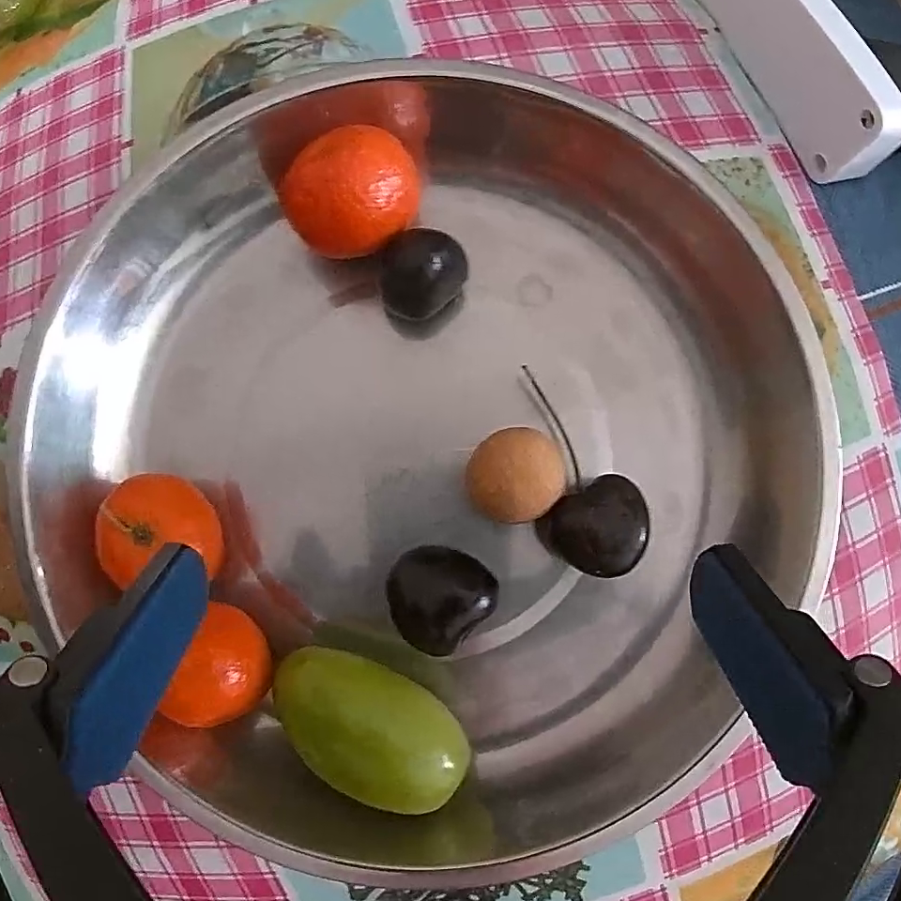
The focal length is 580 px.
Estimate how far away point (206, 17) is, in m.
0.201
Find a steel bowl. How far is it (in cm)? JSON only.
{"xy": [308, 416], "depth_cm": 16.8}
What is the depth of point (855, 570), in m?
0.156
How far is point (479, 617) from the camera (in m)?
0.137
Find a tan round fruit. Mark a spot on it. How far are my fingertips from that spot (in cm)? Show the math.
Where the fingertips would meet: at (449, 542), depth ≈ 12.9 cm
Tan round fruit: at (514, 474), depth ≈ 14.4 cm
Forward = object depth - fingertip depth = 14.4 - 12.9 = 1.5 cm
Right of the fingertips ≈ 1.7 cm
Down from the fingertips ≈ -1.4 cm
Total distance = sqrt(forward^2 + right^2 + down^2) = sqrt(1.5^2 + 1.7^2 + (-1.4)^2) = 2.7 cm
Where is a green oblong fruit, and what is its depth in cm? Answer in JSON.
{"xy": [371, 730], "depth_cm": 12.1}
